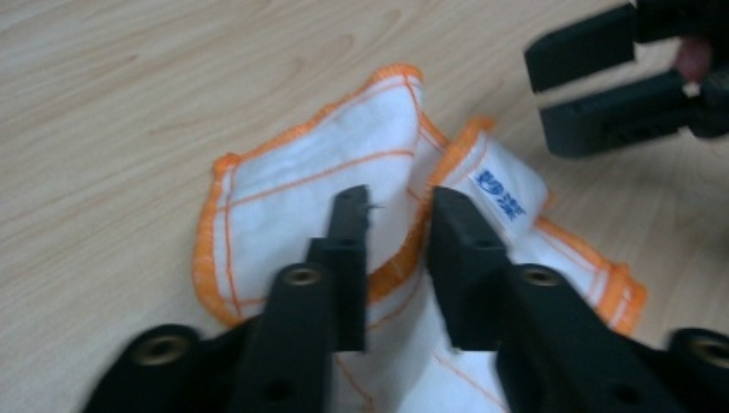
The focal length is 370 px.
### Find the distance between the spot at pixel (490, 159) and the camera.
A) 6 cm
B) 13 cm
B

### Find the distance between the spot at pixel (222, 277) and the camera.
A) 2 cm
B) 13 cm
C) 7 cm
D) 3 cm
B

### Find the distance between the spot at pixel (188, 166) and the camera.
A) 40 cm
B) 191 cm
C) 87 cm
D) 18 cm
D

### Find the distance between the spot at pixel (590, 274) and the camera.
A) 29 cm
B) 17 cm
B

